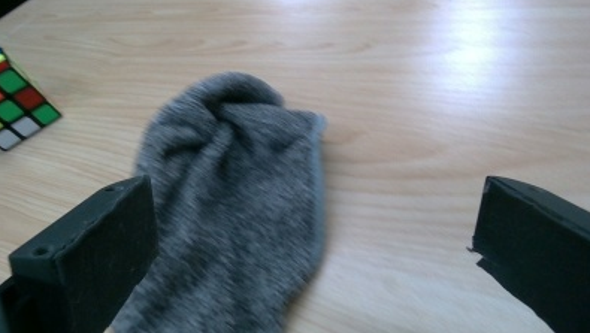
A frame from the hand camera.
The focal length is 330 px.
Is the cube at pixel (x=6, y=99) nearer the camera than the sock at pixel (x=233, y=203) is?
No.
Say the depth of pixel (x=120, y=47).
36.0 centimetres.
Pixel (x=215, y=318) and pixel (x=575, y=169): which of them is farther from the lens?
Pixel (x=575, y=169).
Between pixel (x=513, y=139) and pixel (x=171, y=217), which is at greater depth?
Pixel (x=513, y=139).
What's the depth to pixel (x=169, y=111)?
17.6 centimetres.
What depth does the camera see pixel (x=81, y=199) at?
22.8 centimetres.
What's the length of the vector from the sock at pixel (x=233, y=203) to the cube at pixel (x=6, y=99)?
23.7 centimetres.
